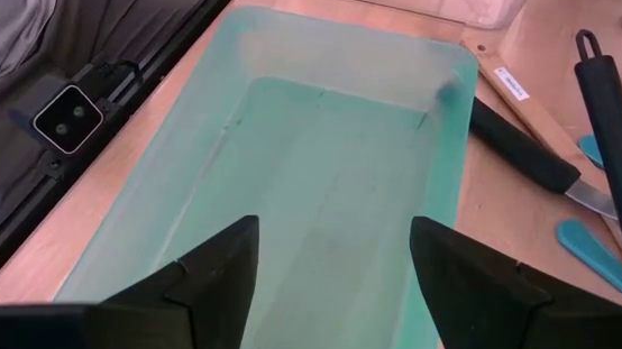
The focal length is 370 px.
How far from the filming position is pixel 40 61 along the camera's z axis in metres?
0.592

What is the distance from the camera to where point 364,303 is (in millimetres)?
243

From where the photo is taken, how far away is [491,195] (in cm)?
27.5

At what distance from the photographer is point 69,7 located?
24.67 inches

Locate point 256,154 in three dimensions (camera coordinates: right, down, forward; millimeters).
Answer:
(-45, -17, 298)

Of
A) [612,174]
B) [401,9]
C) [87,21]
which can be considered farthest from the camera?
[87,21]

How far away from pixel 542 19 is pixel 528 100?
0.118 meters

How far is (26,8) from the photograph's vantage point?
1.907 ft

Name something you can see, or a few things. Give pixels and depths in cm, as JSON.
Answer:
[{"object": "teal tray", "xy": [285, 183], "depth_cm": 28.5}]

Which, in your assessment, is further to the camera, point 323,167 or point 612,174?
point 323,167

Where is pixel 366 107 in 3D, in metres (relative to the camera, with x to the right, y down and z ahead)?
(0.048, -0.059, 0.317)

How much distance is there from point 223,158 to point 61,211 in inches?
5.25

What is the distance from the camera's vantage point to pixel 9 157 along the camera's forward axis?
50.7cm

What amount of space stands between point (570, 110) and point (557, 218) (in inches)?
4.13

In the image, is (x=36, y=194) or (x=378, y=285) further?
(x=36, y=194)

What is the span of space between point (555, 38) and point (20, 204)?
49.1cm

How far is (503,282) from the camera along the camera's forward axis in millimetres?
67

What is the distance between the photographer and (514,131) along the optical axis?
11.10 inches
